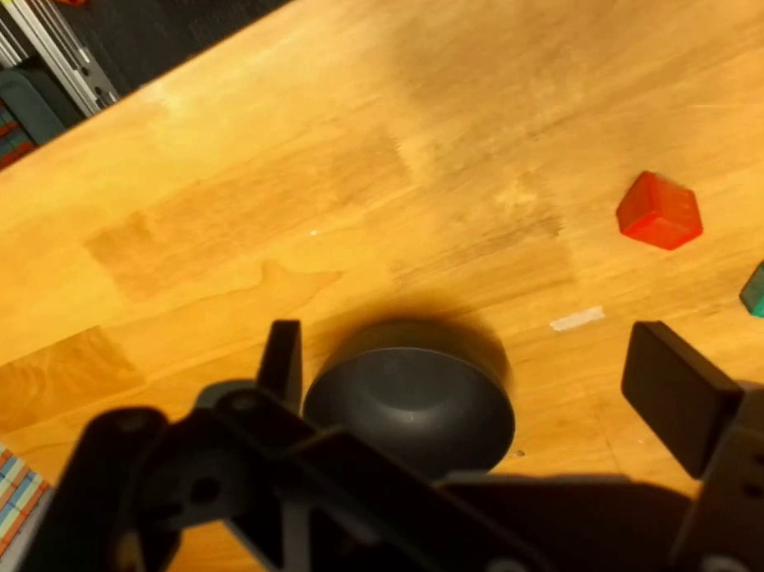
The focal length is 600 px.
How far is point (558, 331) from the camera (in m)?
0.496
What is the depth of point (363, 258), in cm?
47.5
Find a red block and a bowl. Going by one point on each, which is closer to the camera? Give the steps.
Red block: at (660, 210), depth: about 38.4 cm
Bowl: at (410, 406), depth: about 55.4 cm
Depths: 38.4 < 55.4
Closer: red block
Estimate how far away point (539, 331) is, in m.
0.499
